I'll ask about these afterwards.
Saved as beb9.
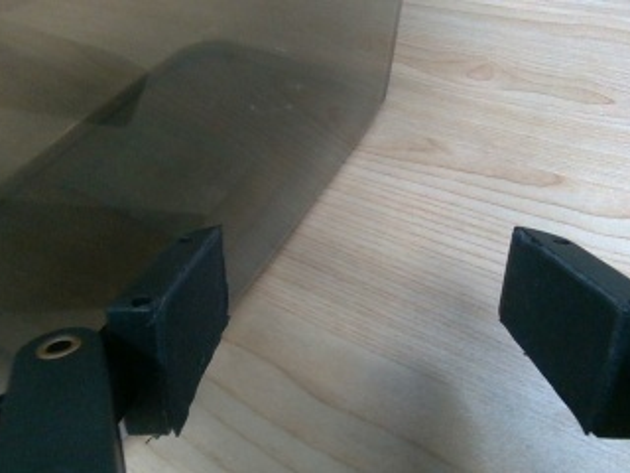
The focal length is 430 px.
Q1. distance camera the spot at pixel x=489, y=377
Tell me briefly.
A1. The depth is 12.1 centimetres.

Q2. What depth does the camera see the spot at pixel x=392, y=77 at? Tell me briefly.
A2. The depth is 20.8 centimetres.

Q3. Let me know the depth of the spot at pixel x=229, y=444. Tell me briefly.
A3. I'd estimate 11.6 centimetres.

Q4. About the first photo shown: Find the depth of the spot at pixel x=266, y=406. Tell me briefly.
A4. Close to 12.1 centimetres.

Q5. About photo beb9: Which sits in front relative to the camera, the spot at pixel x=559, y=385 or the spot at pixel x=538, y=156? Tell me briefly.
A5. Going with the spot at pixel x=559, y=385.

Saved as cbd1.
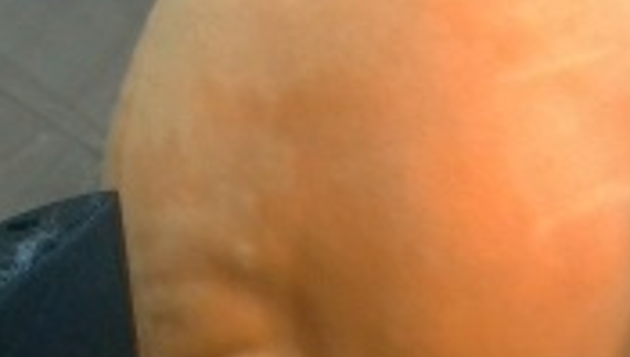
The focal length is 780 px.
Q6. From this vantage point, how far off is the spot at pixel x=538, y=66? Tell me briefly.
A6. Depth: 11.7 centimetres.

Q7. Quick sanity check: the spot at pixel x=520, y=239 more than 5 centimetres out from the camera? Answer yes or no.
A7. yes

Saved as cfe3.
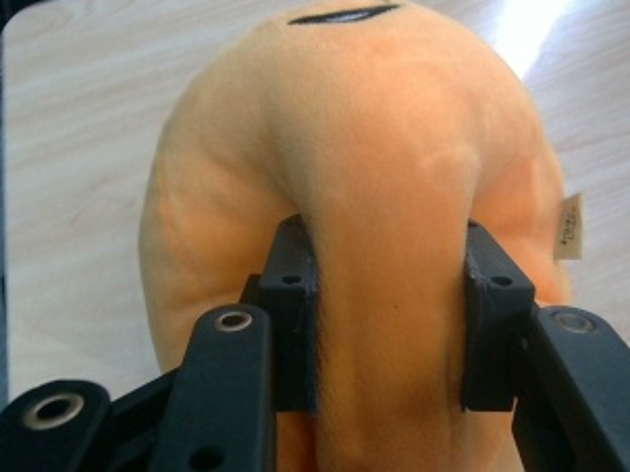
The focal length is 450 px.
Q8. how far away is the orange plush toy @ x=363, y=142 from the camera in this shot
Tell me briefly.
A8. Around 8.7 centimetres.

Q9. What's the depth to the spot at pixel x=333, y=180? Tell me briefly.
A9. Looks like 8.7 centimetres.

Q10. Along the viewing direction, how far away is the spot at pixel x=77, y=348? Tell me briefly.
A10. Approximately 20.0 centimetres.

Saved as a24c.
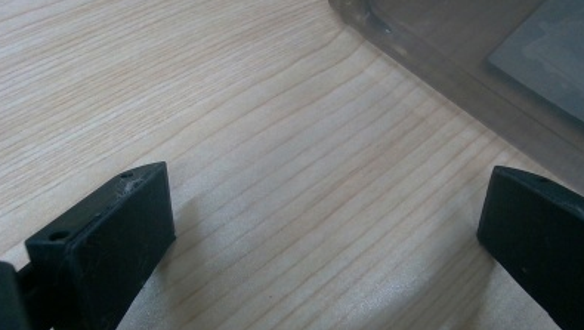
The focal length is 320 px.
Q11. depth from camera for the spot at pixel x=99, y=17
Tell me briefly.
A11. Close to 13.7 centimetres.

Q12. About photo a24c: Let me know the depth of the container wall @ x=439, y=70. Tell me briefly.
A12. It's roughly 12.3 centimetres from the lens.

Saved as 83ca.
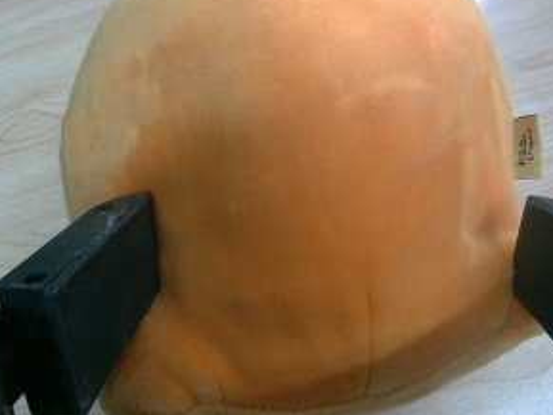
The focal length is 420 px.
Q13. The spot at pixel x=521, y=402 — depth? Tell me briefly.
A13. 14.0 centimetres, roughly.

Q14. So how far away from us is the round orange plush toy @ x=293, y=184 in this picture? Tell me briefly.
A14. The camera is 7.9 centimetres from the round orange plush toy @ x=293, y=184.

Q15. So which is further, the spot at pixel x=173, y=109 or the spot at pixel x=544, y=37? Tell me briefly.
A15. It would be the spot at pixel x=544, y=37.

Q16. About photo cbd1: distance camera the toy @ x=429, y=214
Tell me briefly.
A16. That's 11.2 centimetres.

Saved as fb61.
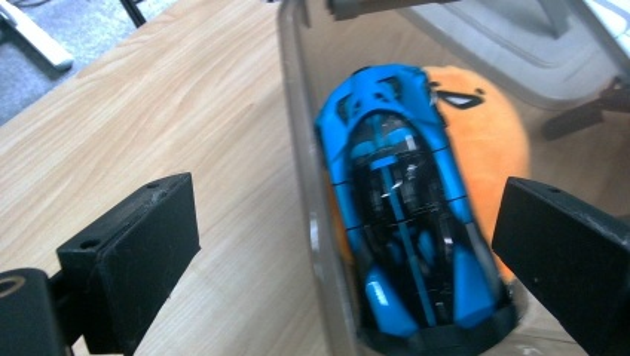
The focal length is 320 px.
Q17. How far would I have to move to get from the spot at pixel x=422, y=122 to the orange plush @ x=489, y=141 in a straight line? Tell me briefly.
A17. approx 6.6 centimetres

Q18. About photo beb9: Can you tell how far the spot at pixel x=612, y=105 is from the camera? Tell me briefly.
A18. It's roughly 18.4 centimetres from the lens.

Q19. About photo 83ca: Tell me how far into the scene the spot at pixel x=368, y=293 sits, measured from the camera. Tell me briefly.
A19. Somewhere near 8.1 centimetres.

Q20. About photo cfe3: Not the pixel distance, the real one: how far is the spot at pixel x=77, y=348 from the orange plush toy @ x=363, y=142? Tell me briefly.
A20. About 17.3 centimetres apart.

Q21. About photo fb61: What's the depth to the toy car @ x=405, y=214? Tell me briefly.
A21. Somewhere near 14.8 centimetres.

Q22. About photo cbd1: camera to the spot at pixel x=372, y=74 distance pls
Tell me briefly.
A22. Somewhere near 11.9 centimetres.

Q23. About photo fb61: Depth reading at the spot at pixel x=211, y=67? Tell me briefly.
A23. About 34.5 centimetres from the camera.

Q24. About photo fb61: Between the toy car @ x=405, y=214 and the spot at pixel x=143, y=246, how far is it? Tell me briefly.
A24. Roughly 11.1 centimetres in a straight line.

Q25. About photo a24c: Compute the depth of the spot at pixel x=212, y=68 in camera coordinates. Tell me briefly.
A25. 12.4 centimetres from the camera.

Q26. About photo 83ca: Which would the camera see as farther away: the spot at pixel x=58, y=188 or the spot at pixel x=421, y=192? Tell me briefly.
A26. Farther: the spot at pixel x=58, y=188

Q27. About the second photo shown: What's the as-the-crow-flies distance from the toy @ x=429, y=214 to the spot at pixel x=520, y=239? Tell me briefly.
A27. Around 1.4 centimetres, point to point.

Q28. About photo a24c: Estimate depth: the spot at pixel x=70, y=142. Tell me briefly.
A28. That's 11.0 centimetres.

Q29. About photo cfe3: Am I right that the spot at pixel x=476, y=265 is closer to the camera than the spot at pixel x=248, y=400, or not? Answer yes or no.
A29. no

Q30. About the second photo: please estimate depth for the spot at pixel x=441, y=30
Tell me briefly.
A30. Somewhere near 11.9 centimetres.

